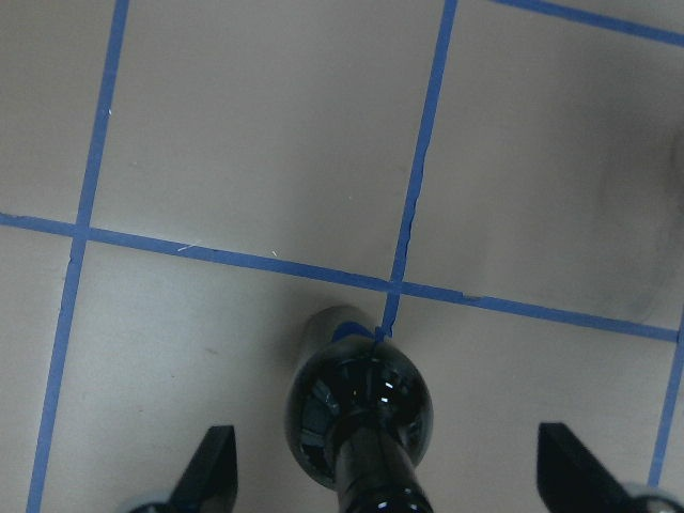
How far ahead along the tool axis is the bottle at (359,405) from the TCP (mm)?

53 millimeters

